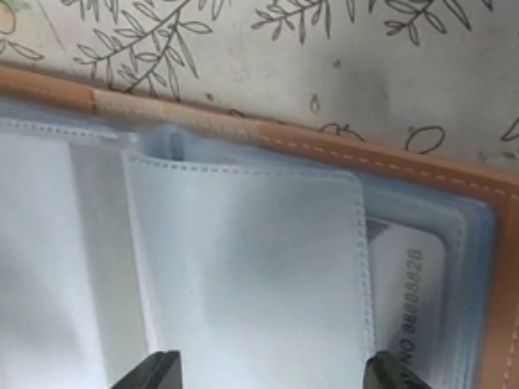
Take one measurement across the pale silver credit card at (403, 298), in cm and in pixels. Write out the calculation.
Real span: about 1.3 cm
Endpoints: (371, 298), (441, 298)
Span in the image = 441 - 371 = 70 px
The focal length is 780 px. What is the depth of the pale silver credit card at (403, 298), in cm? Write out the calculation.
Depth = focal length * real span / span in the image = 780 * 1.3 / 70 = 14.5 cm
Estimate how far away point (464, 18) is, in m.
0.12
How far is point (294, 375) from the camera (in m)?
0.17
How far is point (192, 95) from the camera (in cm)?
16.0
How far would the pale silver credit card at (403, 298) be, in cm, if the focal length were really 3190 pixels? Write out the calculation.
Depth = focal length * real span / span in the image = 3190 * 1.3 / 70 = 59.2 cm
